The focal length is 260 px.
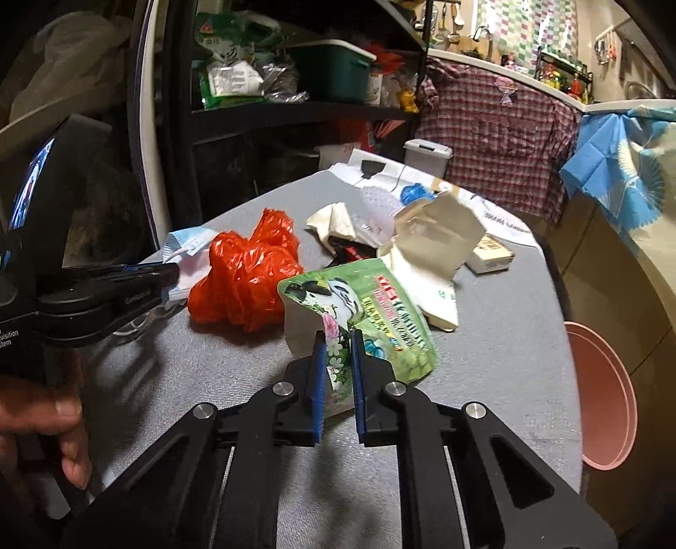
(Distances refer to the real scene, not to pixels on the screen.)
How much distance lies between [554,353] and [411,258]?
0.19 meters

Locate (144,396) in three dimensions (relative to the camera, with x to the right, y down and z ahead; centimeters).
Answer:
(-13.7, 8.6, 13.1)

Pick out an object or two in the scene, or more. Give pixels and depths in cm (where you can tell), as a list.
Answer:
- table [508,359]: 18.8 cm
- snack pouch [381,334]
- basin [601,397]
- torn carton [436,249]: 25.3 cm
- plastic bag [249,278]: 16.0 cm

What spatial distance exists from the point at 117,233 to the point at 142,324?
8.11 inches

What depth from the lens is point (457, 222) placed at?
234 millimetres

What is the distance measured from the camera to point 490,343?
0.669ft

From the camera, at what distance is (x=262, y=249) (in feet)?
0.58

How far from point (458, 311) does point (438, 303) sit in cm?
2.6

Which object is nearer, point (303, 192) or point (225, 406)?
point (225, 406)

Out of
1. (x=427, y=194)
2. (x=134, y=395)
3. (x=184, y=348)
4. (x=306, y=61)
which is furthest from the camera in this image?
(x=306, y=61)

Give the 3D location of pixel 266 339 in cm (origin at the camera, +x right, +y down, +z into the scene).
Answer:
(-5.4, 4.9, 18.9)

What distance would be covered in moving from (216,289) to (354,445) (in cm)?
13.6

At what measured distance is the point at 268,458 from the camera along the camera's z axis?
1.91 inches

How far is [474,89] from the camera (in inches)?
32.49

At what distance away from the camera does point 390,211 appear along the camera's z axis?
0.938 ft

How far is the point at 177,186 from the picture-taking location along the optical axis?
27.2 cm

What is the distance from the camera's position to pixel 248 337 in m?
0.19

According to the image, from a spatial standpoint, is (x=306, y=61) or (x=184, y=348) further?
(x=306, y=61)
